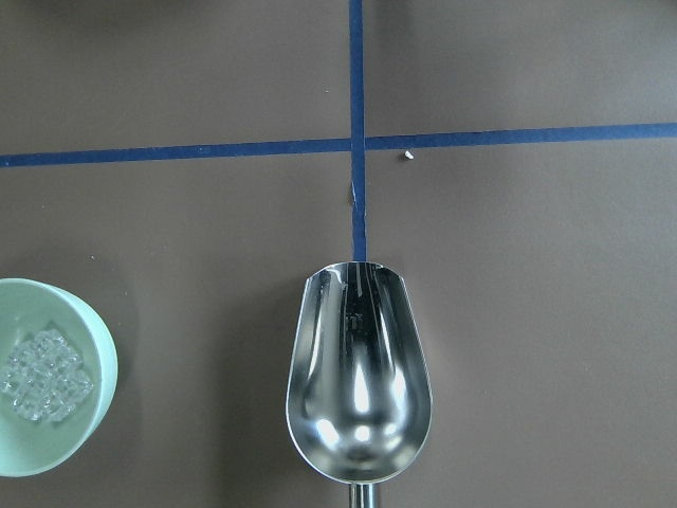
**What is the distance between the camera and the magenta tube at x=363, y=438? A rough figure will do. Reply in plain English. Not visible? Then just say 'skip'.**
skip

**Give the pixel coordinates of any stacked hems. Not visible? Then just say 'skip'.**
skip

